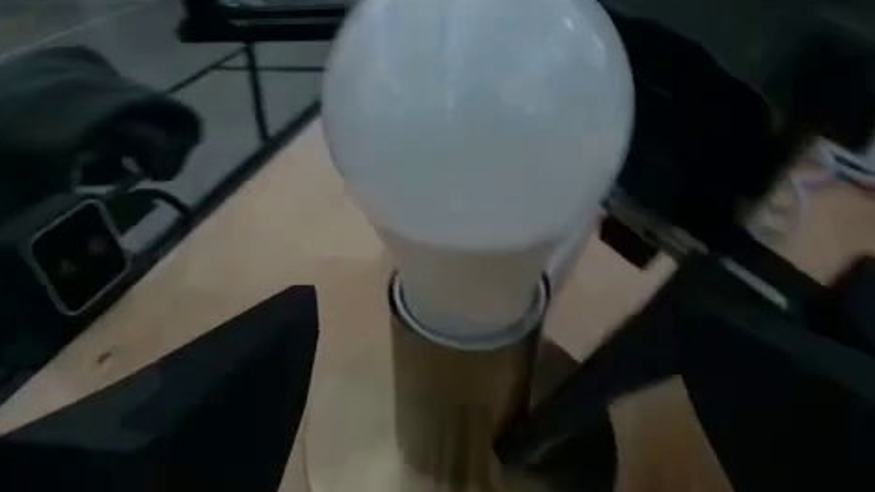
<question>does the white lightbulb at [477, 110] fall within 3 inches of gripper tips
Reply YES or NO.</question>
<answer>YES</answer>
